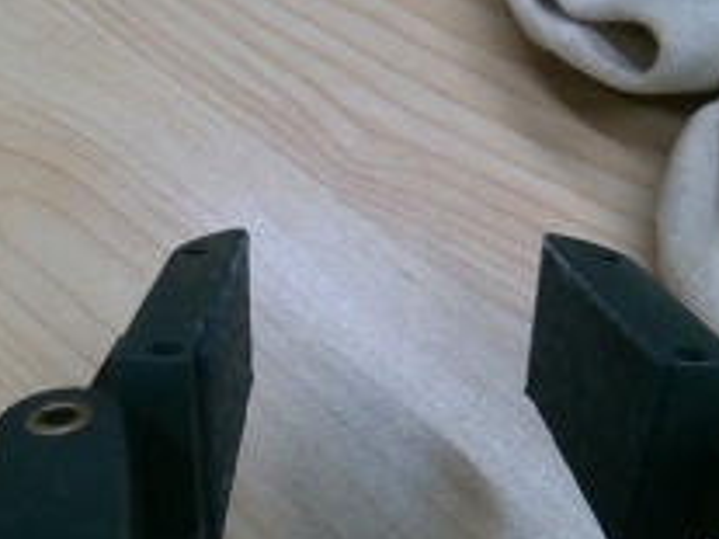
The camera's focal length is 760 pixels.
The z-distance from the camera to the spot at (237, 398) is 9.2 centimeters.
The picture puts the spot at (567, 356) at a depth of 9.1 centimeters.
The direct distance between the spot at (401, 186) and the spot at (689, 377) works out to 8.8 centimeters.
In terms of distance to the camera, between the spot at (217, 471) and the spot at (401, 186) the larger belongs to the spot at (401, 186).
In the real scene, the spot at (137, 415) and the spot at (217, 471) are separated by 1.2 centimeters, point to point.
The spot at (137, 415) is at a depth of 7.0 centimeters.
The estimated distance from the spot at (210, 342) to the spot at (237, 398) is 1.8 centimeters.
